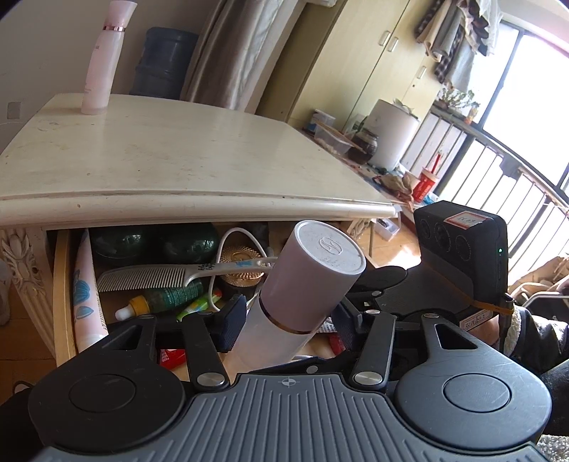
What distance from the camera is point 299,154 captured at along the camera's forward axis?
0.436 meters

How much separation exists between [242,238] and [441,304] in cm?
22.3

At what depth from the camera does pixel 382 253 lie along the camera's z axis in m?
1.558

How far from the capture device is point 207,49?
0.702 meters

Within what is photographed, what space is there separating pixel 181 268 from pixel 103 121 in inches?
9.01

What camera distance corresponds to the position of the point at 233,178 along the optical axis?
10.42 inches

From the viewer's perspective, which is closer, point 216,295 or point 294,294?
point 294,294

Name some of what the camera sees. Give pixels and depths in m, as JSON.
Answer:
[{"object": "cream tabletop", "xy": [171, 167], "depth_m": 0.233}, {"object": "pink bottle", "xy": [103, 60], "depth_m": 0.224}]

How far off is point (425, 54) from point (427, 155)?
0.931m

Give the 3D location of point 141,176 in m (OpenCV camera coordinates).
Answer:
(-0.128, -0.055, 0.200)

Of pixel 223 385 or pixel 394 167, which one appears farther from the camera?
pixel 394 167

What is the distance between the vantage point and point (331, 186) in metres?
0.367

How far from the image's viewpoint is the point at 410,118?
0.956 m

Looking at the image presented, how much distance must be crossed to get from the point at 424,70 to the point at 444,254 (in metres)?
1.601

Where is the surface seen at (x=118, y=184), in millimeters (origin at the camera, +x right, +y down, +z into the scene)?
(-137, -45, 178)

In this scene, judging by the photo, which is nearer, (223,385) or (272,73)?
(223,385)

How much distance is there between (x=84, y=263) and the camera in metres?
0.193

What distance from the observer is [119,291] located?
225 mm
